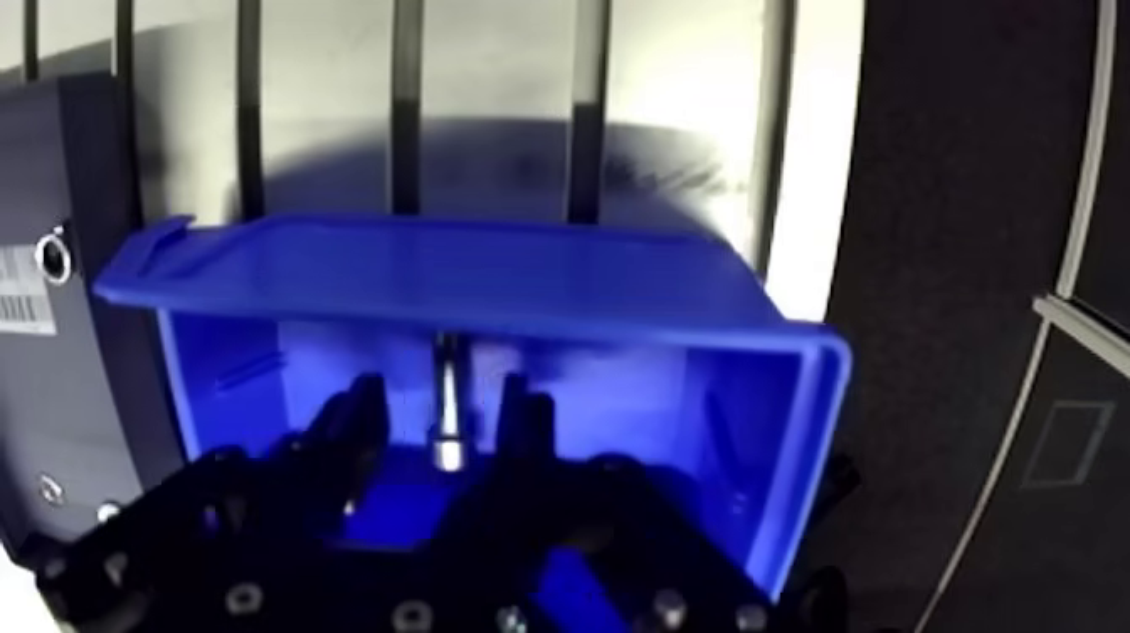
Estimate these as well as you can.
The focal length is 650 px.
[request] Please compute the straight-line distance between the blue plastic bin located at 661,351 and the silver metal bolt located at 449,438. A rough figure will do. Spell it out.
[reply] sixty-eight millimetres
